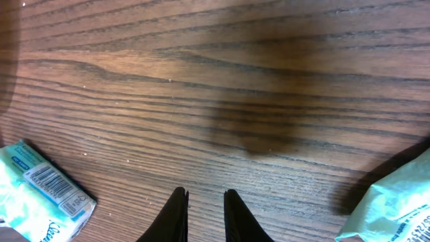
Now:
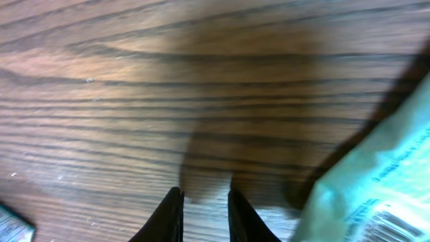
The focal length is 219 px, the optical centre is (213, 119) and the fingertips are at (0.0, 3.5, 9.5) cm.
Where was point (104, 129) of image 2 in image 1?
[177, 123]
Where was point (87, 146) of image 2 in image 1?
[157, 137]
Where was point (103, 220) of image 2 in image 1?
[160, 200]
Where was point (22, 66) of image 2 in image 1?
[111, 64]
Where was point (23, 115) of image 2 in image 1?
[104, 104]
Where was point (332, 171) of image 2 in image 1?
[390, 176]
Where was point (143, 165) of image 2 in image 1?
[207, 157]
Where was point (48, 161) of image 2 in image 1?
[119, 146]
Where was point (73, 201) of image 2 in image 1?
[136, 182]
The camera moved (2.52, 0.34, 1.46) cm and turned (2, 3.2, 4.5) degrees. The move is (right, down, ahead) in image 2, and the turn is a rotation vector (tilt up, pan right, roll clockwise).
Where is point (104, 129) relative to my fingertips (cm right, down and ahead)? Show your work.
Same point in image 1: (177, 123)
Lens distortion: small
Corrected for the turn = (177, 123) rotated by (-2, -3.2, -4.5) degrees = (165, 134)
Parallax in x = 165 - 104 = 61 px
Pixels from centre = 165 - 213 = -48 px
Depth = (focal length * move right - pixels from centre * move ahead) / parallax = (219 * 2.52 - (-48) * 1.46) / 61 = (551.88 - (-70.08)) / 61 = 621.96 / 61 = 10.2 cm
Right of the camera = (x - centre x) * depth / focal length = (104 - 213) * 10.2 / 219 = -5.1 cm
Down from the camera = (y - centre y) * depth / focal length = (129 - 119) * 10.2 / 219 = 0.5 cm
From the fingertips = (right, down, depth) - fingertips = (-5.1, 0.5, 10.2) - (0.0, 3.5, 9.5) = (-5.1, -3.0, 0.7) cm
Would the fingertips close on that exact spot? no
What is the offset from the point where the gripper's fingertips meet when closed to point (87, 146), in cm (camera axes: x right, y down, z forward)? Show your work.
Same point in image 1: (157, 137)
Lens distortion: small
Corrected for the turn = (157, 137) rotated by (-2, -3.2, -4.5) degrees = (145, 150)
Parallax in x = 145 - 87 = 58 px
Pixels from centre = 145 - 213 = -68 px
Depth = (focal length * move right - pixels from centre * move ahead) / parallax = (219 * 2.52 - (-68) * 1.46) / 58 = (551.88 - (-99.28)) / 58 = 651.16 / 58 = 11.2 cm
Right of the camera = (x - centre x) * depth / focal length = (87 - 213) * 11.2 / 219 = -6.4 cm
Down from the camera = (y - centre y) * depth / focal length = (146 - 119) * 11.2 / 219 = 1.4 cm
From the fingertips = (right, down, depth) - fingertips = (-6.4, 1.4, 11.2) - (0.0, 3.5, 9.5) = (-6.4, -2.1, 1.7) cm
Would the fingertips close on that exact spot? no
